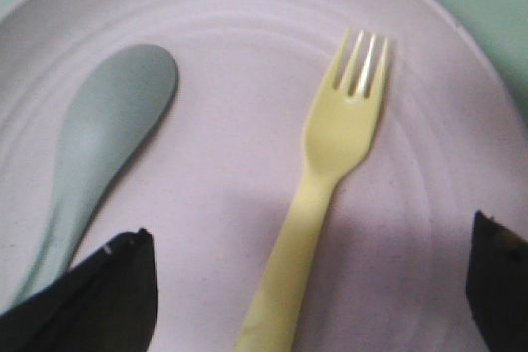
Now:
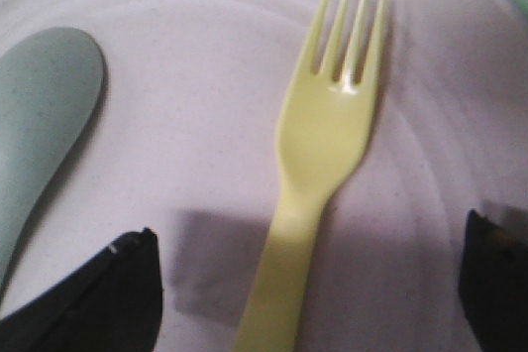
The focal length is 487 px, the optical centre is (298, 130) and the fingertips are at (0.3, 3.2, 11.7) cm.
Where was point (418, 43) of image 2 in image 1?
[413, 71]
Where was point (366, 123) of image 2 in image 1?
[371, 127]
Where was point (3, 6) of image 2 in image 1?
[106, 26]
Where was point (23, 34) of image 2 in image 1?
[119, 47]
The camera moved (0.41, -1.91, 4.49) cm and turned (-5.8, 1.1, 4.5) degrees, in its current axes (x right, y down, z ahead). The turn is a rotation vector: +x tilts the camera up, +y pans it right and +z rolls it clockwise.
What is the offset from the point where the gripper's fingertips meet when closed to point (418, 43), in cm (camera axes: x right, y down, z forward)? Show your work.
Same point in image 1: (413, 71)
Lens distortion: small
Without the rotation = (413, 71) rotated by (5.8, -1.1, -4.5) degrees = (398, 12)
Disparity in y = 12 − 43 = -31 px
Pixels from centre = 12 − 130 = -118 px
Depth = (focal length × move down − pixels from centre × move ahead) ÷ disparity = (487 × (-1.91) − (-118) × 4.49) ÷ (-31) = (-930.17 − (-529.82)) ÷ (-31) = -400.35 ÷ (-31) = 12.9 cm
Right of the camera = (x − centre x) × depth ÷ focal length = (418 − 298) × 12.9 ÷ 487 = 3.2 cm
Down from the camera = (y − centre y) × depth ÷ focal length = (43 − 130) × 12.9 ÷ 487 = -2.3 cm
From the fingertips = (right, down, depth) − fingertips = (3.2, -2.3, 12.9) − (0.3, 3.2, 11.7) = (2.9, -5.5, 1.2) cm
Between the fingers? no
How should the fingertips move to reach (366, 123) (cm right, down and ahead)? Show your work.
Same point in image 1: (371, 127)
Lens distortion: small
Without the rotation = (371, 127) rotated by (5.8, -1.1, -4.5) degrees = (359, 72)
Disparity in y = 72 − 123 = -51 px
Pixels from centre = 72 − 130 = -58 px
Depth = (focal length × move down − pixels from centre × move ahead) ÷ disparity = (487 × (-1.91) − (-58) × 4.49) ÷ (-51) = (-930.17 − (-260.42)) ÷ (-51) = -669.75 ÷ (-51) = 13.1 cm
Right of the camera = (x − centre x) × depth ÷ focal length = (366 − 298) × 13.1 ÷ 487 = 1.8 cm
Down from the camera = (y − centre y) × depth ÷ focal length = (123 − 130) × 13.1 ÷ 487 = -0.2 cm
From the fingertips = (right, down, depth) − fingertips = (1.8, -0.2, 13.1) − (0.3, 3.2, 11.7) = (1.5, -3.4, 1.4) cm
Between the fingers? no
